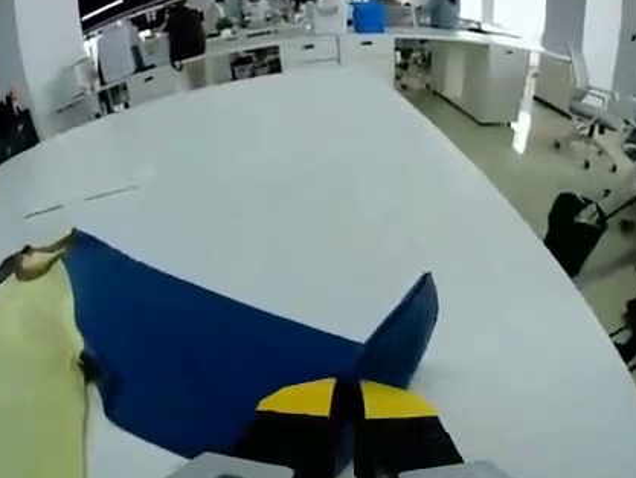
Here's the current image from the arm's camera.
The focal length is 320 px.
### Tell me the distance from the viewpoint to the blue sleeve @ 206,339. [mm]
205 mm.

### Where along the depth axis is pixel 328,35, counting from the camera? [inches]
73.0 in.

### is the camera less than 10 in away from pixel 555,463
Yes.

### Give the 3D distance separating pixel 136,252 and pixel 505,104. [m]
2.871 m.

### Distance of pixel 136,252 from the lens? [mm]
297 mm.

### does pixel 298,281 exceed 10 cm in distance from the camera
Yes.

